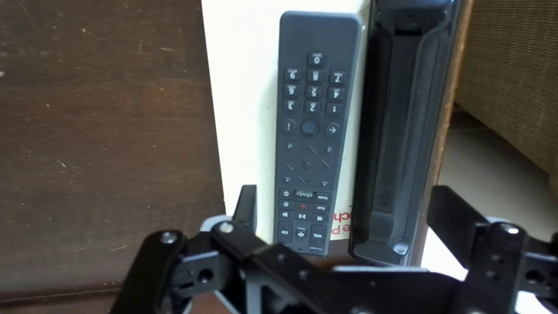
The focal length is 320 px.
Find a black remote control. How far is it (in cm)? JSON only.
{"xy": [318, 35], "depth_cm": 17.9}
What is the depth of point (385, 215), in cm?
22.8
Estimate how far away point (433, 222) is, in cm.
15.5
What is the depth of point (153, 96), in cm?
21.5
